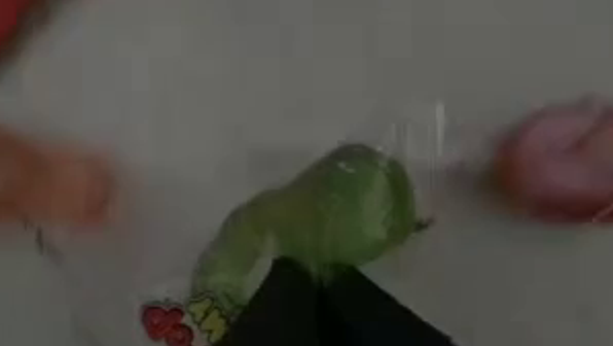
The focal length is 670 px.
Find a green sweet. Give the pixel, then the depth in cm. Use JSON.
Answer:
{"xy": [309, 223], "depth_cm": 10.8}

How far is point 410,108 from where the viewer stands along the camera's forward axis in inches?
6.35

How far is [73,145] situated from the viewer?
0.155 metres

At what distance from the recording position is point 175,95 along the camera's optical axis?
158mm

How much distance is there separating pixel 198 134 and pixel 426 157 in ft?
0.178

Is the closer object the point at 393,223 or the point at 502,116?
the point at 393,223

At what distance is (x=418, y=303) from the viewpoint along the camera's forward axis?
0.159 metres

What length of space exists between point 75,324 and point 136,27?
0.235 ft

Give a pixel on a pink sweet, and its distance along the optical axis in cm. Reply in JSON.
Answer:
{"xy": [581, 161], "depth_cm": 13.9}

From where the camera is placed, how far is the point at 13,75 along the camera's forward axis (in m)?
0.155

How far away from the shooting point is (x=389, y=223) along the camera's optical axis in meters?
0.110

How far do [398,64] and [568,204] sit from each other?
50 millimetres

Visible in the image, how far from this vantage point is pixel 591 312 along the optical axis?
0.161m

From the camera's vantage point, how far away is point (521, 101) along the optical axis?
6.43 inches

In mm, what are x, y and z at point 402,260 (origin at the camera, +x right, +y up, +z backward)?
(22, -20, -159)

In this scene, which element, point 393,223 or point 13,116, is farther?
point 13,116

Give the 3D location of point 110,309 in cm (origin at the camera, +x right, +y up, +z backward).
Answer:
(-4.6, -3.2, -15.4)

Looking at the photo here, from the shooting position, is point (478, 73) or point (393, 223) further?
point (478, 73)

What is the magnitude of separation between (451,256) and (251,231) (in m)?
0.064
